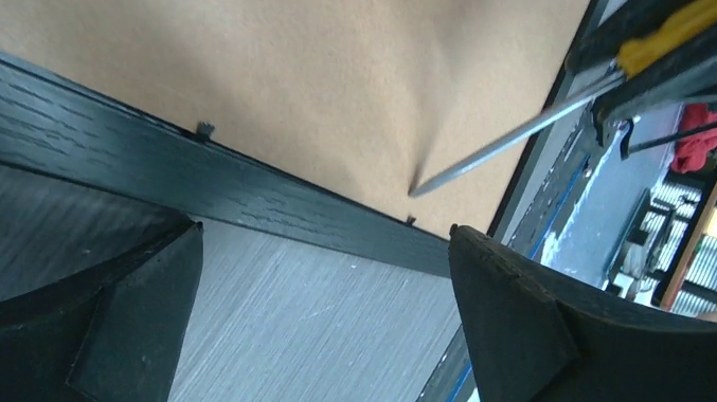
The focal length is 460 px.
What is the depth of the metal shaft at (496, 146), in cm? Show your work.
Real size ≈ 9.1 cm
Edge pixels: (410, 196), (622, 74)
Apparent size = sqrt((622 - 410)^2 + (196 - 74)^2) = 245 px
Depth = focal length * real size / apparent size = 460 * 9.1 / 245 = 17.1 cm
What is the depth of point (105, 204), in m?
0.13
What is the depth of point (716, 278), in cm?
326.6
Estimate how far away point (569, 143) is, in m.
0.41
